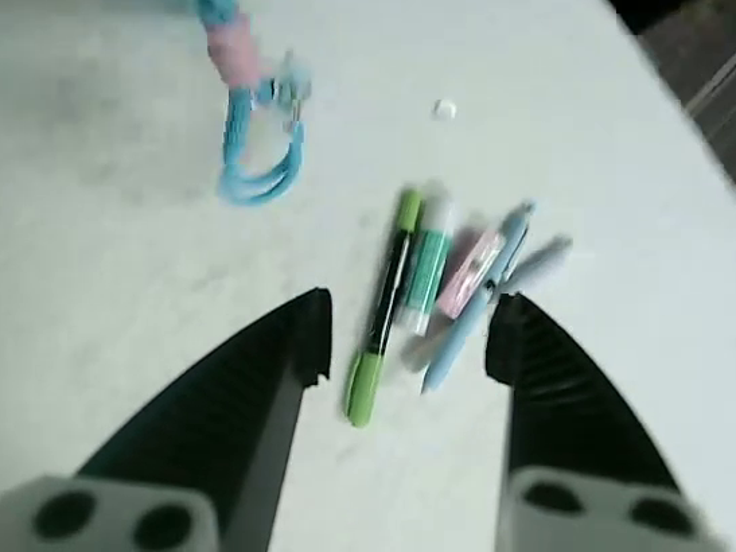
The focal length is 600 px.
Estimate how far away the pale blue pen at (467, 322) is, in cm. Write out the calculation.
True size ~ 13.9 cm
Edges: (431, 390), (531, 203)
Size in pixels = sqrt((531 - 431)**2 + (390 - 203)**2) = 212 px
Depth = focal length * true size / size in pixels = 600 * 13.9 / 212 = 39.3 cm
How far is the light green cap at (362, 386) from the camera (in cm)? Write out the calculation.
True size ~ 4.0 cm
Edges: (354, 426), (370, 353)
Size in pixels = sqrt((370 - 354)**2 + (426 - 353)**2) = 75 px
Depth = focal length * true size / size in pixels = 600 * 4.0 / 75 = 32.0 cm
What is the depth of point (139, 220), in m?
0.310
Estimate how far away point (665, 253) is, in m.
0.436
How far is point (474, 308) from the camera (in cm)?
36.6
